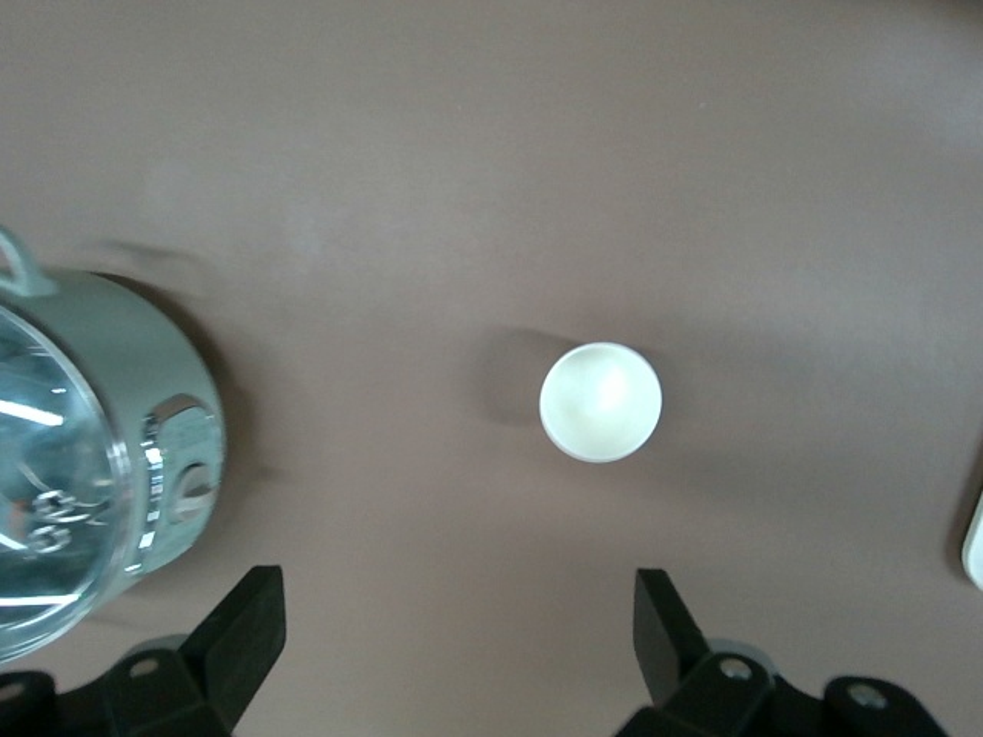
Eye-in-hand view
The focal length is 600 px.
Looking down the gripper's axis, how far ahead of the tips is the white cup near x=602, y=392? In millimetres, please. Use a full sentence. Moving straight along its axis, the tool tip reaches the level of the white cup near x=602, y=392 after 248 millimetres.
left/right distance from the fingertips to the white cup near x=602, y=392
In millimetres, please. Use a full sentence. Laterally, the white cup near x=602, y=392 lies away from the gripper tips by 83 millimetres right.
